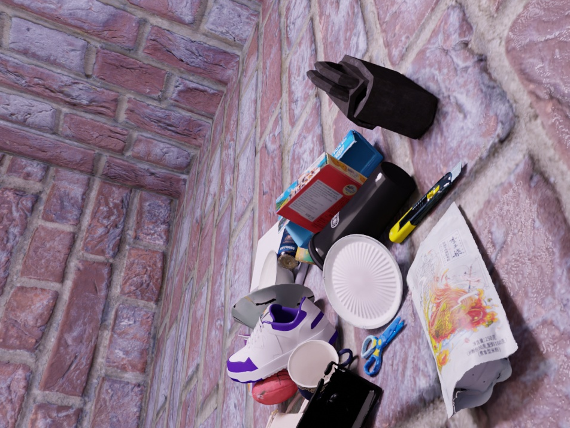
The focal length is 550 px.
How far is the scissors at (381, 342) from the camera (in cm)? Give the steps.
Opposite edges: (399, 316), (366, 374)
Physical span across the line of sight ≈ 10.5 cm
Span in pixels = √((399 - 366)² + (374 - 316)²) = 67 px
Distance = focal length · physical span / span in pixels = 550 · 10.5 / 67 = 86.2 cm
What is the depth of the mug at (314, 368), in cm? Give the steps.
Opposite edges: (299, 392), (350, 350)
Physical span across the line of sight ≈ 11.4 cm
Span in pixels = √((350 - 299)² + (392 - 350)²) = 66 px
Distance = focal length · physical span / span in pixels = 550 · 11.4 / 66 = 95.0 cm
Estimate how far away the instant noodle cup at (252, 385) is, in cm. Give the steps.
Opposite edges: (239, 333), (263, 399)
Physical span across the line of sight ≈ 15.0 cm
Span in pixels = √((263 - 239)² + (399 - 333)²) = 70 px
Distance = focal length · physical span / span in pixels = 550 · 15.0 / 70 = 117.9 cm
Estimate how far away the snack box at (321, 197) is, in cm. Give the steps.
Opposite edges: (346, 164), (291, 221)
Physical span across the line of sight ≈ 14.4 cm
Span in pixels = √((346 - 291)² + (221 - 164)²) = 79 px
Distance = focal length · physical span / span in pixels = 550 · 14.4 / 79 = 100.3 cm
